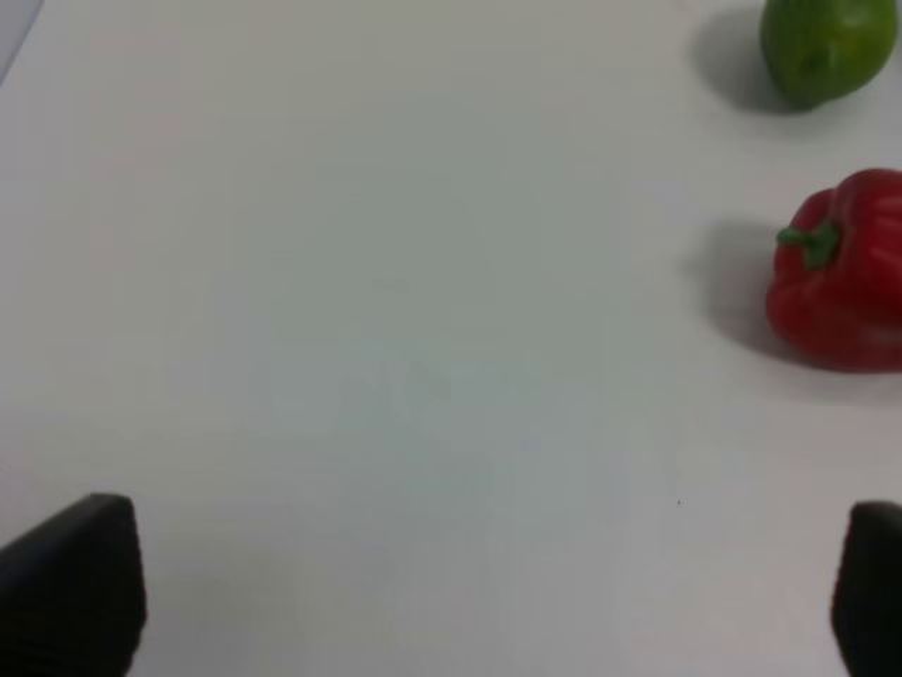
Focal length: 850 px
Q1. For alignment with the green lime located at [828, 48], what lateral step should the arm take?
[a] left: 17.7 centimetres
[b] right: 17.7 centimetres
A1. b

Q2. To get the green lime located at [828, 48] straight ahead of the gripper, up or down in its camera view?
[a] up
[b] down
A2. a

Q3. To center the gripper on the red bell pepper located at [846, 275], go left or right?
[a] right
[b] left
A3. a

